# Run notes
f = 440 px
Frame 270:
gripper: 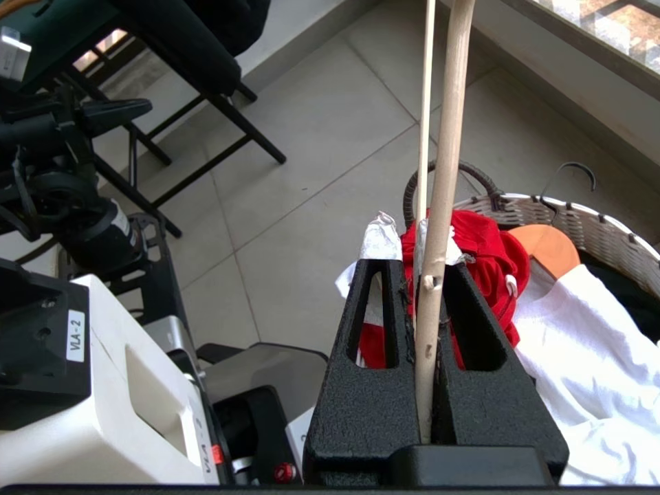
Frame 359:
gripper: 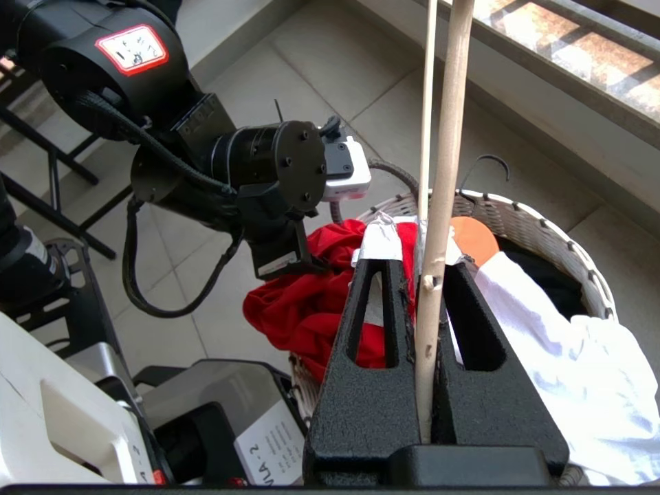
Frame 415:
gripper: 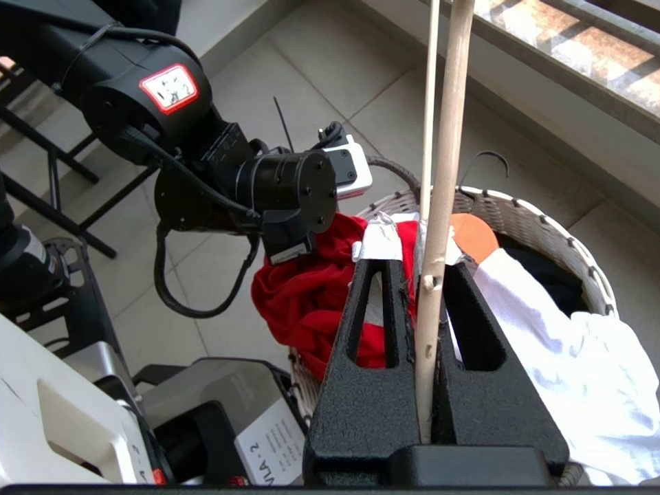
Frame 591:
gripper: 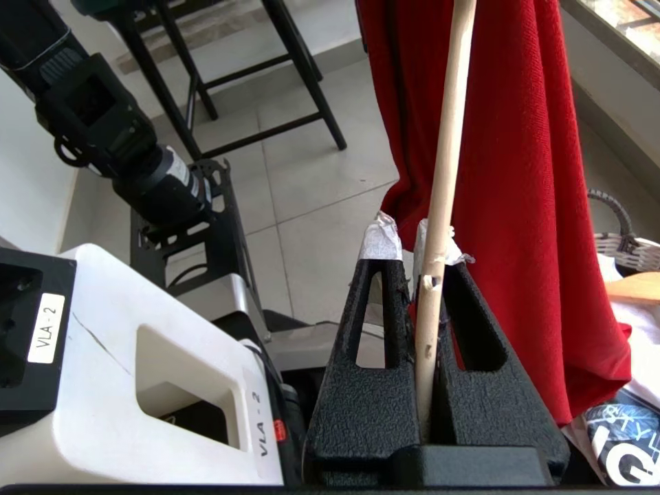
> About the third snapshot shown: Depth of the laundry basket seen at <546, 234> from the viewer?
Looks like 47.4cm.
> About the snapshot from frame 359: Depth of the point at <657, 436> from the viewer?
Depth: 33.0cm.
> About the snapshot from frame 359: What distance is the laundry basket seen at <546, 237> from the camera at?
Maybe 47.7cm.
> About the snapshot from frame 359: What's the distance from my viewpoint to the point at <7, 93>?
Roughly 137.1cm from the viewpoint.
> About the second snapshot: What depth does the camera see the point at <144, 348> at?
Its depth is about 116.5cm.
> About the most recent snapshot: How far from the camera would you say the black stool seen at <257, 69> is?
Depth: 146.2cm.
